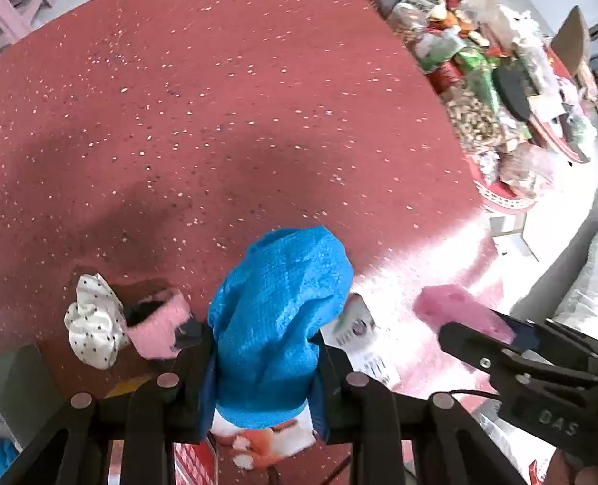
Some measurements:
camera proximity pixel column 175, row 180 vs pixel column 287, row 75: pixel column 175, row 180
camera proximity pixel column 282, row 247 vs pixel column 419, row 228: pixel column 282, row 247
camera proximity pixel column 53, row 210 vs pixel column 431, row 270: pixel column 53, row 210
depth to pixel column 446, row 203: 0.316m
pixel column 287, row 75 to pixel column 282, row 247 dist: 0.262m
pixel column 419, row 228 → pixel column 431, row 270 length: 0.048m
